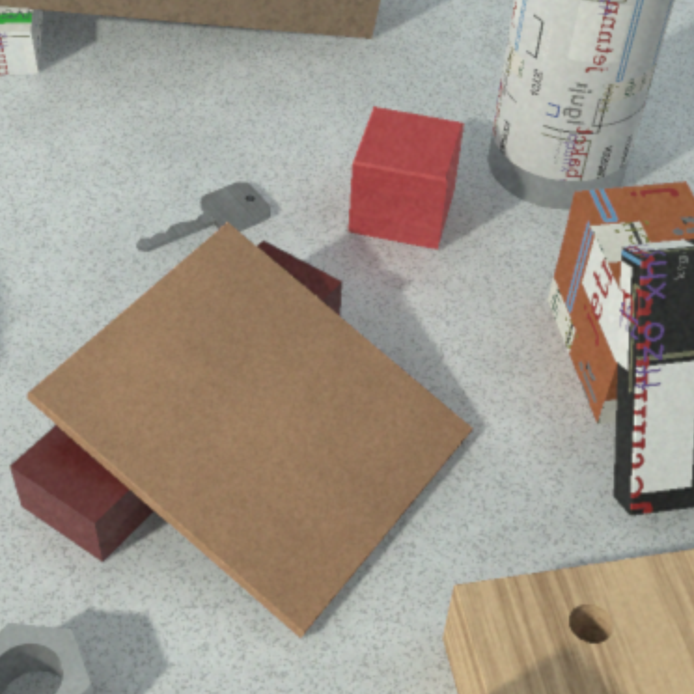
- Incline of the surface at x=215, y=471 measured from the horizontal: 19°
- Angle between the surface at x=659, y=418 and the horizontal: 61°
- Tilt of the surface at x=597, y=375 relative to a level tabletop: 90°
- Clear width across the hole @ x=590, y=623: 0.012 m
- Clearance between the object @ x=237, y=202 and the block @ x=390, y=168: 0.032 m
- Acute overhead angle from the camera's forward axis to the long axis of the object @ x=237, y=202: 53°
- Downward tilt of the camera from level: 48°
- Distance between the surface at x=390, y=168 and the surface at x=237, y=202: 0.069 m
